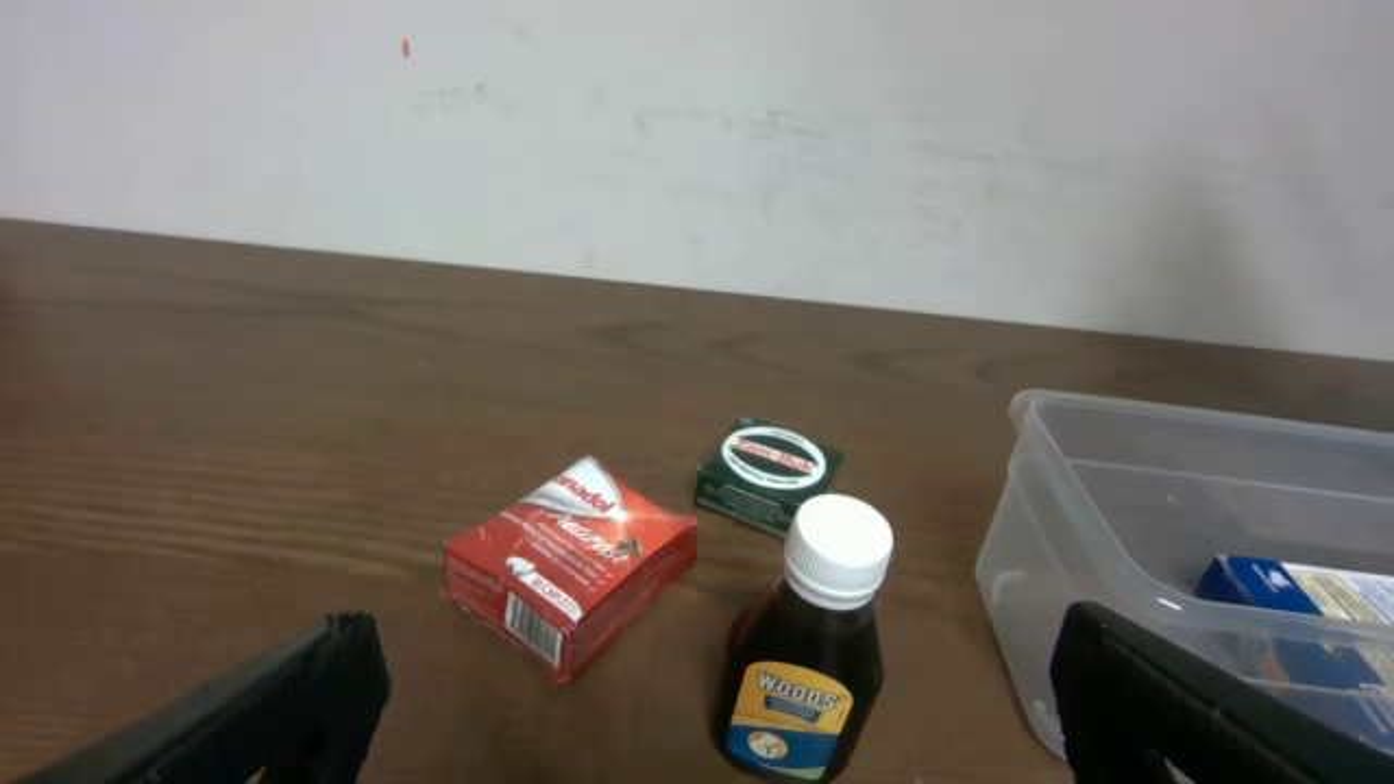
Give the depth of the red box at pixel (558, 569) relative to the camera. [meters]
0.281
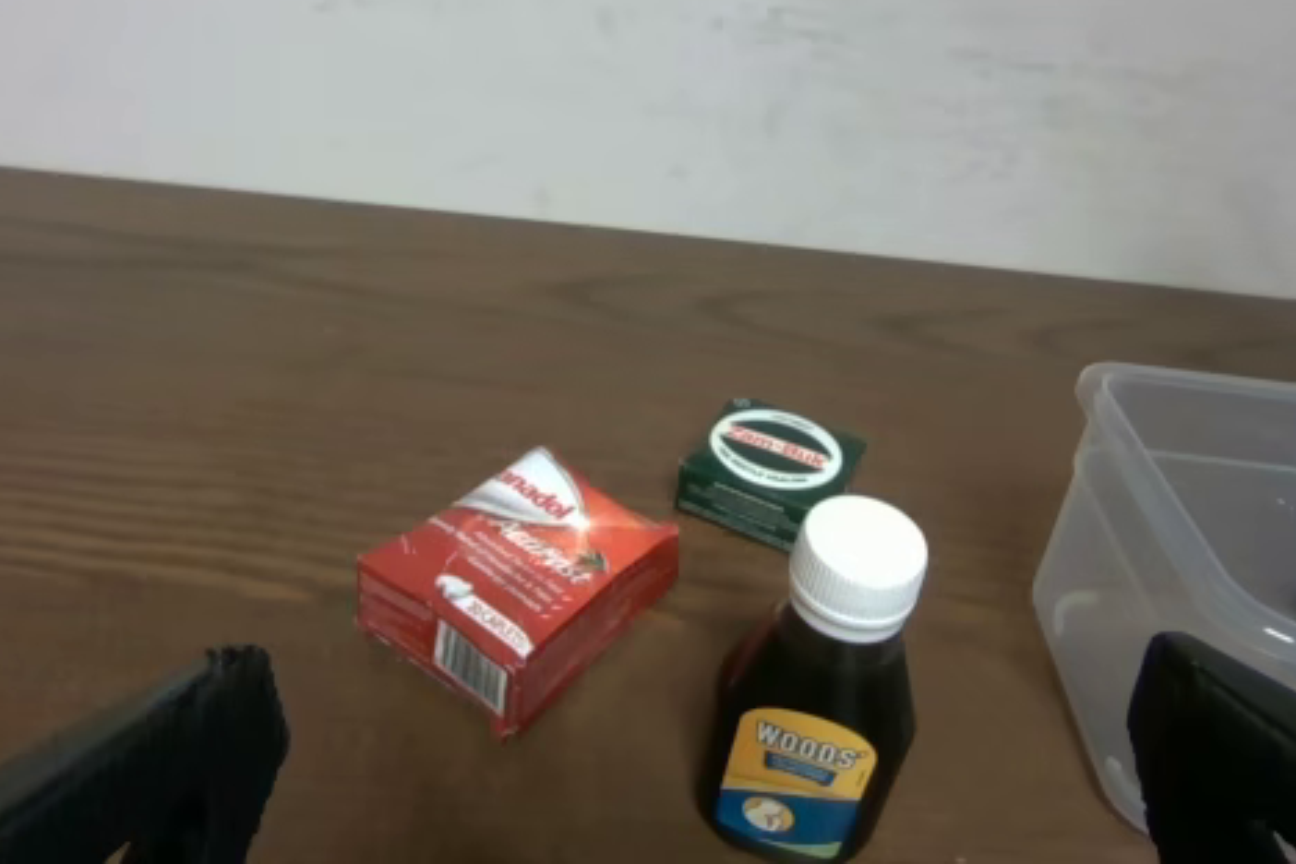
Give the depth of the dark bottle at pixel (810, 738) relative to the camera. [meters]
0.222
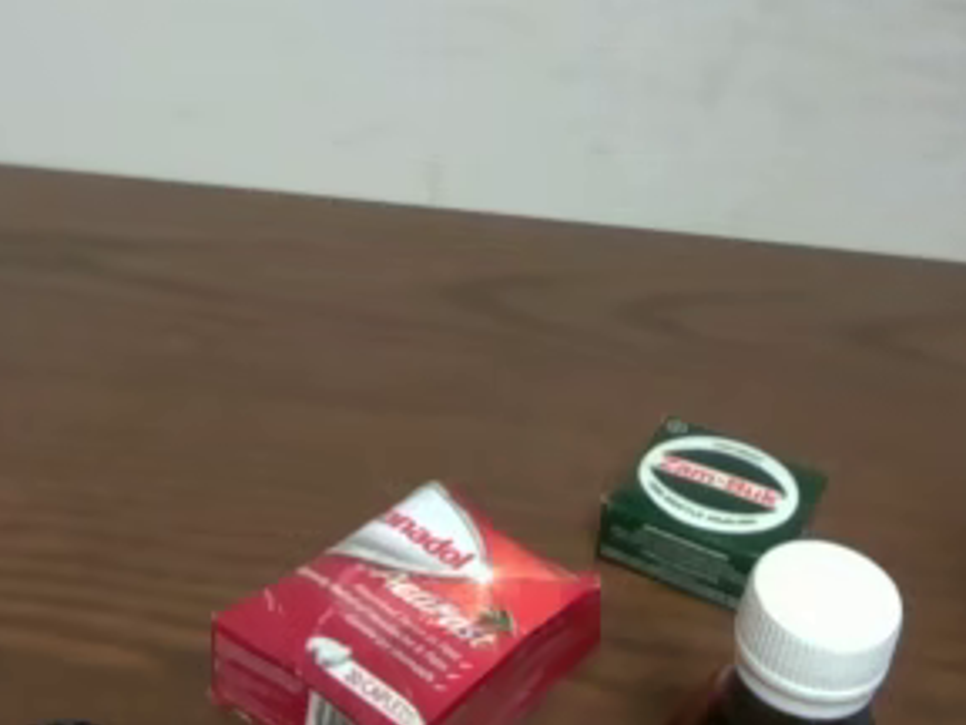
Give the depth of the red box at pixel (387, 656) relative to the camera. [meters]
0.281
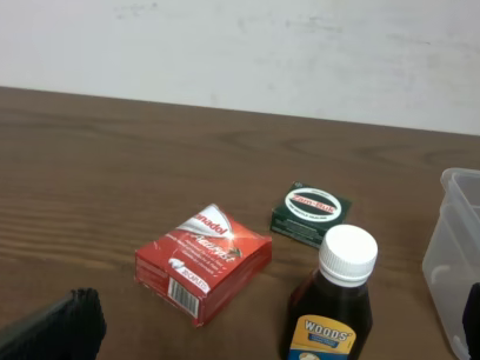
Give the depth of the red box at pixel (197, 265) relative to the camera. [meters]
0.281
